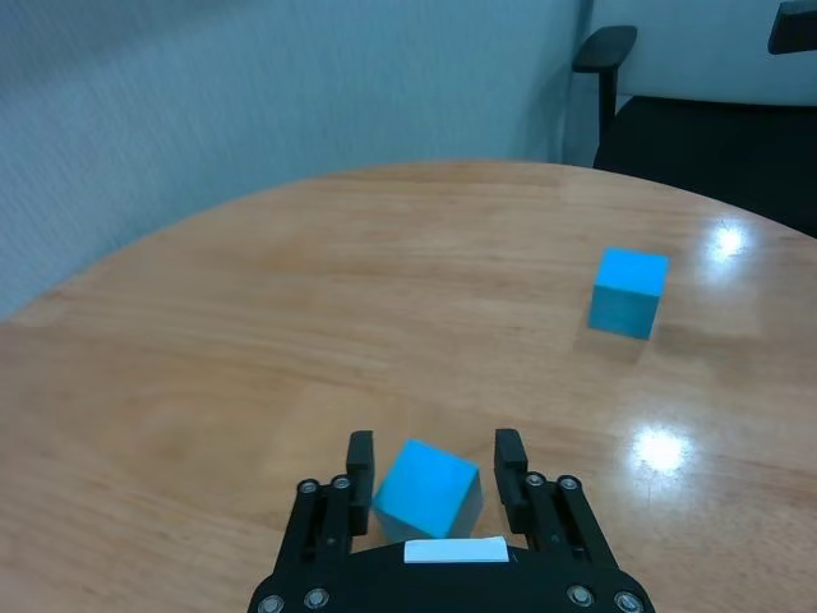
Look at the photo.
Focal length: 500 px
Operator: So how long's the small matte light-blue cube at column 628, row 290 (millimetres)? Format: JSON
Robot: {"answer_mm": 41}
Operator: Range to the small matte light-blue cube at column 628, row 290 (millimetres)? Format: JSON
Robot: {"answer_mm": 234}
